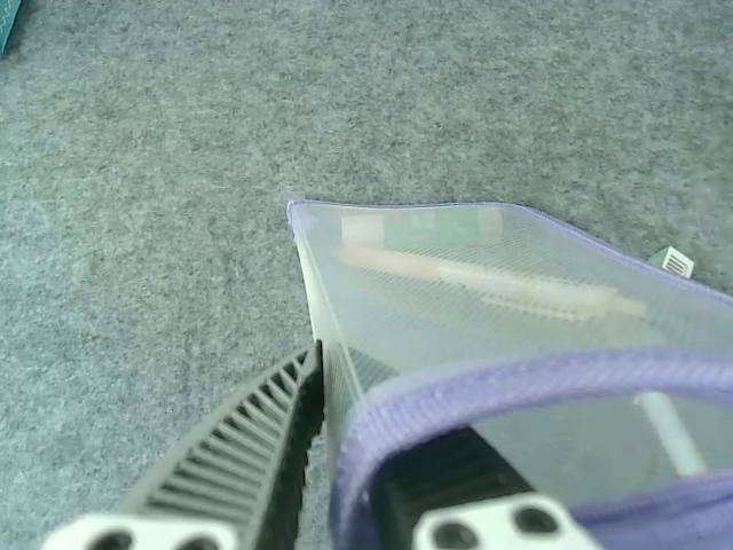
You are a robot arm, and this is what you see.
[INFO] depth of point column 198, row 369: 27.1 cm.
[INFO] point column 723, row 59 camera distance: 32.1 cm.
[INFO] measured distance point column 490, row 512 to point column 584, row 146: 27.9 cm.
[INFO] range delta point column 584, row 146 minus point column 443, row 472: 21.7 cm.
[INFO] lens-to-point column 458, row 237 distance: 26.6 cm.
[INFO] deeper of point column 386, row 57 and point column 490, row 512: Point column 386, row 57.
